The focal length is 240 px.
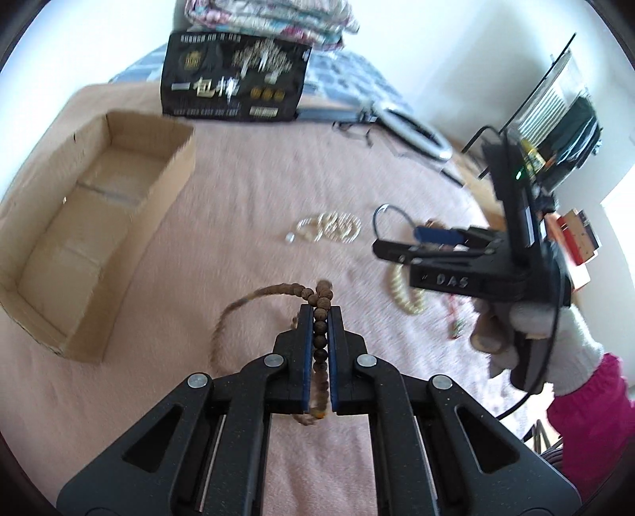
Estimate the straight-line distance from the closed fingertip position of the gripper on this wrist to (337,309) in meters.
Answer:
0.017

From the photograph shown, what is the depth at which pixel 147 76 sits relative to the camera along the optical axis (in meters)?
0.389

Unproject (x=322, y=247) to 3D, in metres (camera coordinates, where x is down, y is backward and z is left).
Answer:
(-0.004, -0.283, -0.005)

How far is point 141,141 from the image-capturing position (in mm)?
239

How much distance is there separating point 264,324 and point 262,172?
20.1 centimetres

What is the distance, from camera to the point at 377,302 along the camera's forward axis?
0.883 feet

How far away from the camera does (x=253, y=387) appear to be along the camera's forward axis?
65mm

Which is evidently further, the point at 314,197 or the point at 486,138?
the point at 486,138

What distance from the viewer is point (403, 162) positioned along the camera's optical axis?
468 mm

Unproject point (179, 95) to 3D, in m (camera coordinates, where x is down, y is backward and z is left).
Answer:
(-0.242, -0.281, 0.216)

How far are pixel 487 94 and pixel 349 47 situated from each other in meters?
1.239

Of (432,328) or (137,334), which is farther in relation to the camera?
(432,328)

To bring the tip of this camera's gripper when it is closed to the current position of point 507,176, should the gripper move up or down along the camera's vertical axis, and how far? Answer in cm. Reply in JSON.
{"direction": "up", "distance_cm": 8.2}

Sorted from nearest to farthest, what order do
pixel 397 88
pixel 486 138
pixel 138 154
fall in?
pixel 138 154 → pixel 397 88 → pixel 486 138

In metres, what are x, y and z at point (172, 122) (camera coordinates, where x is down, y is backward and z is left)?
(-0.150, -0.222, 0.172)

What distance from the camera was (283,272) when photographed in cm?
24.9

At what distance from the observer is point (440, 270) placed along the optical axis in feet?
0.502

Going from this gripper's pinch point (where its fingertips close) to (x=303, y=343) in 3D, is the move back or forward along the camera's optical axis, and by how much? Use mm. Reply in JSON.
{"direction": "back", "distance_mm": 41}

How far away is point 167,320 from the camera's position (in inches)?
7.20

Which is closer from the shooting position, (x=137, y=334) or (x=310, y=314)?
(x=310, y=314)

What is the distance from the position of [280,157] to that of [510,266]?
319mm

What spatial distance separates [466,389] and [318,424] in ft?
0.693

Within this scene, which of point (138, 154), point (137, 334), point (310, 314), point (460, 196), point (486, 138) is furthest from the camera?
point (486, 138)

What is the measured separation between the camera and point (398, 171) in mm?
440

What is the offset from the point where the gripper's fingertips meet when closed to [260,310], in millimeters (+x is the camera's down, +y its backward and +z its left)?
(22, -90, 54)

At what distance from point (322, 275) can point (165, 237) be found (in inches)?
6.87

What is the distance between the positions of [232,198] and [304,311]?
0.681 ft
